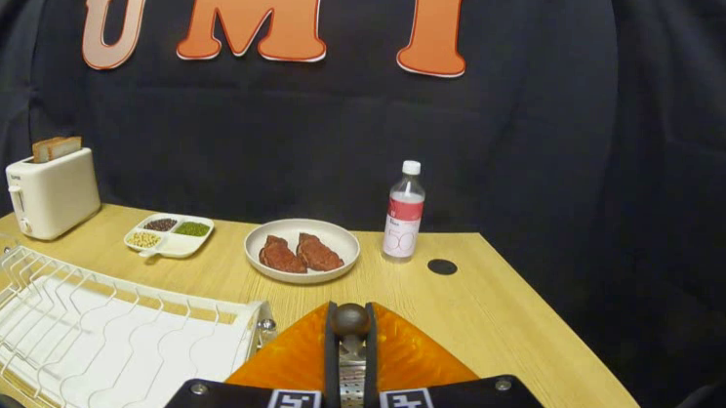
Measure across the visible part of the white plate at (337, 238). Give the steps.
Physical span ≈ 18.4 cm
Edges: (245, 251), (359, 251)
Span in pixels = 359 - 245 = 114 px
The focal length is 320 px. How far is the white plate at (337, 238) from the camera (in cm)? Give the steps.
Distance = focal length * physical span / span in pixels = 320 * 18.4 / 114 = 51.6 cm
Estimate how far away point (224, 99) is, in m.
0.606
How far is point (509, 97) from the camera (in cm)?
60.7
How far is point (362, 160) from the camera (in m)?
0.639
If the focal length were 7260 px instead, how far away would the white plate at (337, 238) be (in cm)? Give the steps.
Distance = focal length * physical span / span in pixels = 7260 * 18.4 / 114 = 1171.8 cm
